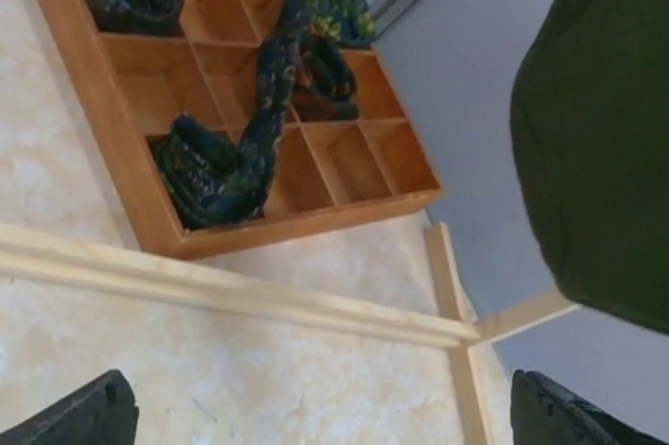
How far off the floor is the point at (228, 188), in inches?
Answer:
2.7
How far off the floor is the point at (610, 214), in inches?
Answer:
10.6
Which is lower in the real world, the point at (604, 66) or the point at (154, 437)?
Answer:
point at (154, 437)
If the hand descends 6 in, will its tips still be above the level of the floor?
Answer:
yes
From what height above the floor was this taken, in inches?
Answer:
16.9
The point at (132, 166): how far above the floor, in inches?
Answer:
1.2
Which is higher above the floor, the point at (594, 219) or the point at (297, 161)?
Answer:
point at (594, 219)
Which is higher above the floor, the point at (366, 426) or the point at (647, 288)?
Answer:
point at (647, 288)
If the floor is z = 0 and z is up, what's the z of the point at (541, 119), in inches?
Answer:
9.9
